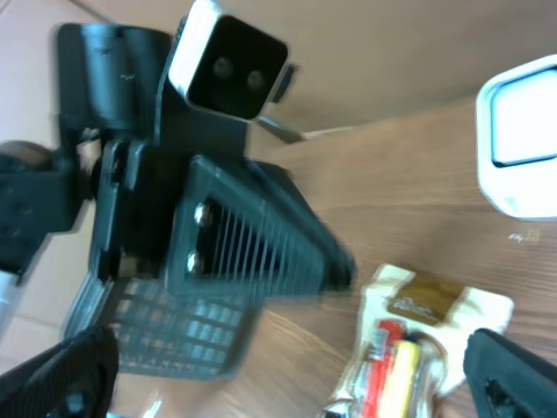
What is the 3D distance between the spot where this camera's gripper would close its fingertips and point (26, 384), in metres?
0.06

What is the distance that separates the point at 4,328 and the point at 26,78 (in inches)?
28.89

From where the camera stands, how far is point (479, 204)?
412 mm

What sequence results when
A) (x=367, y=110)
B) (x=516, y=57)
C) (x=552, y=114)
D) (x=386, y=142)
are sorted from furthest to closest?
(x=367, y=110) → (x=386, y=142) → (x=516, y=57) → (x=552, y=114)

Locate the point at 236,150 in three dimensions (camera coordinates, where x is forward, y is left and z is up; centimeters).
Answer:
(20.9, 2.3, 3.2)

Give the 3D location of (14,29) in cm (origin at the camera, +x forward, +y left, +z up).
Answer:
(77.0, 52.8, 35.9)

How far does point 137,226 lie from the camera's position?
0.560ft

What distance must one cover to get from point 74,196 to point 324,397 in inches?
15.95

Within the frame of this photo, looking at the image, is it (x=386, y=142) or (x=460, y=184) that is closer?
(x=460, y=184)

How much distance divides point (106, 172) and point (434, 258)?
0.38m

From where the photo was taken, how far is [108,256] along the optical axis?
0.17 meters

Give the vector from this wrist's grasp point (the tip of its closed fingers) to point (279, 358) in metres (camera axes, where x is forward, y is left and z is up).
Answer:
(0.505, 0.002, -0.203)

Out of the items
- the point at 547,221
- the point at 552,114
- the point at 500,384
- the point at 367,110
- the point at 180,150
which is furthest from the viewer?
the point at 367,110

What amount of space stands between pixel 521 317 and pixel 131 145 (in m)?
0.35

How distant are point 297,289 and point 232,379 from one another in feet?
2.07

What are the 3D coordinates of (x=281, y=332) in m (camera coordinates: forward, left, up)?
(0.627, -0.006, -0.205)

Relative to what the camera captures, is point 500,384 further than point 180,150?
No

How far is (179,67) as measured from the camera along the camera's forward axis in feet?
0.57

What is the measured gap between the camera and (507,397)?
2.96 inches

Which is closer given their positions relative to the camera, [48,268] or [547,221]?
[547,221]

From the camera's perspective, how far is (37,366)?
2.82 inches

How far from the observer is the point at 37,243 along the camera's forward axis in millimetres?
216

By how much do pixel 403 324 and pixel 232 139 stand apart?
0.28m

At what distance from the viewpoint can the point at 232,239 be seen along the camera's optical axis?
159mm

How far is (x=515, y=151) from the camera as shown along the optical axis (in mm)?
325

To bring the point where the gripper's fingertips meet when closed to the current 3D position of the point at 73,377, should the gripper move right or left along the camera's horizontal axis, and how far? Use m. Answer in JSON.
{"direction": "left", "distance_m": 0.046}

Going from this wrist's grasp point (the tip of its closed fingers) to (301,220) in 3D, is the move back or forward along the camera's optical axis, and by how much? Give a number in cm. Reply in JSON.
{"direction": "forward", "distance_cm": 4.8}
